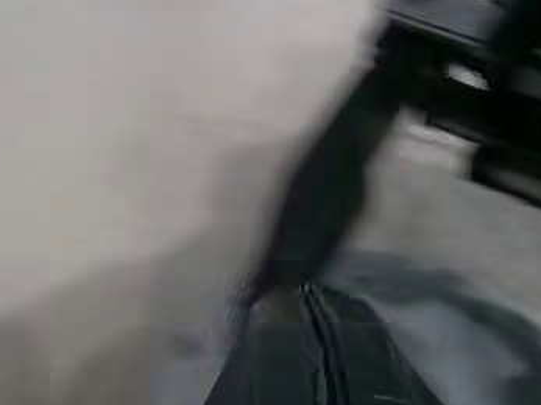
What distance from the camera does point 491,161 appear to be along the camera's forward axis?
14.9 centimetres

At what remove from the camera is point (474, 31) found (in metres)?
0.13

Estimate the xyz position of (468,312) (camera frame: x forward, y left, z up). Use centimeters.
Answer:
(15.2, -4.9, -2.7)

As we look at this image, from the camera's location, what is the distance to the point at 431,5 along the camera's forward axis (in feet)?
0.45

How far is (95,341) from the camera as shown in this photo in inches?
6.23

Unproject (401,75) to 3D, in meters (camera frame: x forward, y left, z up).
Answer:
(0.143, -0.030, 0.029)

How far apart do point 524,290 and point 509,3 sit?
0.10 m

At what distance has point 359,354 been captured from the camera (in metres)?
0.07

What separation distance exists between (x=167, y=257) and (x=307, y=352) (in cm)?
11.9

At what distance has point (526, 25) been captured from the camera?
0.412ft

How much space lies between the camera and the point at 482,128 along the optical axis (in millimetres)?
146

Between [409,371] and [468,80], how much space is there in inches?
3.61

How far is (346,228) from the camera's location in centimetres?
14.3

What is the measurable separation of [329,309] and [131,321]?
0.10 m

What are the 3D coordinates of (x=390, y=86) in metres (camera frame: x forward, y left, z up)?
(0.144, -0.027, 0.026)

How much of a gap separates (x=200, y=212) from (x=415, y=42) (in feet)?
0.31

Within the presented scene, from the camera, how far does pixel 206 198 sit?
0.693 ft
